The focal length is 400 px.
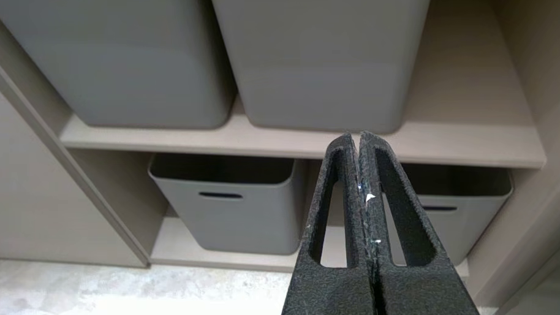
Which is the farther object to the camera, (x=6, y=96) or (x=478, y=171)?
(x=478, y=171)

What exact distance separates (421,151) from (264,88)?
24.3cm

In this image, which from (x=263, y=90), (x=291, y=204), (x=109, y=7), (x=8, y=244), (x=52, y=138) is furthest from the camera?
(x=8, y=244)

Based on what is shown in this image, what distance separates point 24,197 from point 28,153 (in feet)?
0.527

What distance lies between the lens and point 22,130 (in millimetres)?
607

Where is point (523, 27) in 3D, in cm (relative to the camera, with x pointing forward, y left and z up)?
(62.5, -41.3, 22.2)

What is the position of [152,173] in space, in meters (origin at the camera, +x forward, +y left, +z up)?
(0.728, 0.224, -0.028)

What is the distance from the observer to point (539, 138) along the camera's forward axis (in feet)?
1.832

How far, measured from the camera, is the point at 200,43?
0.502 m

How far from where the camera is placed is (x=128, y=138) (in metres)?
0.633

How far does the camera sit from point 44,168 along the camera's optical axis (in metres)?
0.680

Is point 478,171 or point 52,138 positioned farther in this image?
point 478,171

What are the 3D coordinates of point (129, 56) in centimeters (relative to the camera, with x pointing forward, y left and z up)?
(51.7, 18.7, 12.7)

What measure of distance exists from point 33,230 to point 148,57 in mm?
570

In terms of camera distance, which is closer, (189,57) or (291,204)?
(189,57)

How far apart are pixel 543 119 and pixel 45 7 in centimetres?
67.1

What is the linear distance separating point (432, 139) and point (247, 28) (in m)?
0.312

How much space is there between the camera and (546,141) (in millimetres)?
542

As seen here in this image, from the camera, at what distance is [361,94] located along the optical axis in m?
0.519

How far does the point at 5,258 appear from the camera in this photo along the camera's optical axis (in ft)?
3.356

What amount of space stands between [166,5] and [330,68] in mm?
199

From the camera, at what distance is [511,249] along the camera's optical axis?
2.159 feet

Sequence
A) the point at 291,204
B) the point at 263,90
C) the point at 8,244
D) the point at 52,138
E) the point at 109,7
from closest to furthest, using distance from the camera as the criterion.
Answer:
the point at 109,7, the point at 263,90, the point at 52,138, the point at 291,204, the point at 8,244
